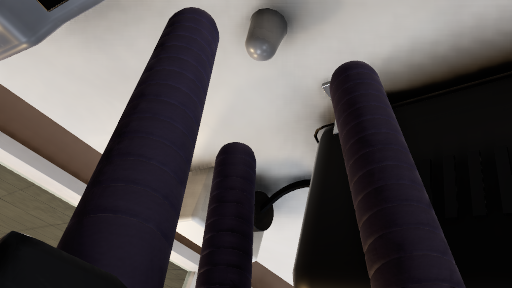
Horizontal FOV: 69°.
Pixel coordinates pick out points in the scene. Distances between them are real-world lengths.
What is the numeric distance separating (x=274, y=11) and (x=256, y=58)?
2.4cm

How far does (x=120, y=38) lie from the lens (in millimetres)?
216

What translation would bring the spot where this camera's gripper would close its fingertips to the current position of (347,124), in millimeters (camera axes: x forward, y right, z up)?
(-35, 24, -16)

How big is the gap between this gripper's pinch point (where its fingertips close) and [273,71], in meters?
0.070

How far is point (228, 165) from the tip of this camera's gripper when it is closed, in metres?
0.032

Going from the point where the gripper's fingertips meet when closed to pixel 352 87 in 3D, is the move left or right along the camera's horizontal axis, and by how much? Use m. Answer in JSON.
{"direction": "right", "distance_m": 0.027}

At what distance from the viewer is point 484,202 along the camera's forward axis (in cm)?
13.0

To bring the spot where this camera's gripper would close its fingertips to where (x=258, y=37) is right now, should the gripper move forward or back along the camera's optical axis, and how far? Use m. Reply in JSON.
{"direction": "forward", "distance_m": 0.027}

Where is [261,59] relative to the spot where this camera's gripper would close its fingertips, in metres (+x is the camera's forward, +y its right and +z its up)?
(0.033, 0.001, 0.018)

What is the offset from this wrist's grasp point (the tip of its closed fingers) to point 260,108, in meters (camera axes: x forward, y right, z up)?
(0.094, 0.001, 0.001)

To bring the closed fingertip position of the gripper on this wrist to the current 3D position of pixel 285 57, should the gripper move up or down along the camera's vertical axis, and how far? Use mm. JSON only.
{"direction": "up", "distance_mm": 24}

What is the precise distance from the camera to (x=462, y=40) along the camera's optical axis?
163mm

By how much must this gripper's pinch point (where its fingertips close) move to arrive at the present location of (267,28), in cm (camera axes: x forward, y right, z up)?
(3.0, 0.3, 3.1)

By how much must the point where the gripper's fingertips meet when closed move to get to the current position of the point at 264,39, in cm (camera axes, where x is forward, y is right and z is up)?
(2.7, 0.2, 2.5)

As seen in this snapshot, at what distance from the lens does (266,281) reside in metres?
2.149

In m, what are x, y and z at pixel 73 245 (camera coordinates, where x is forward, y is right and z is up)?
(0.051, -0.025, -0.014)

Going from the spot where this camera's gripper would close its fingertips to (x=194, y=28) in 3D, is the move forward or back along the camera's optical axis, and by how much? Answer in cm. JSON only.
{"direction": "back", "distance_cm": 3.6}

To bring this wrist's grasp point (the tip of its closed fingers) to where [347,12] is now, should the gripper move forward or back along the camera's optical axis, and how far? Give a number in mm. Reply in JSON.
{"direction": "forward", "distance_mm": 27}

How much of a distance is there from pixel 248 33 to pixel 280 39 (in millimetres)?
15

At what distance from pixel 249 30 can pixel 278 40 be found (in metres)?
0.014
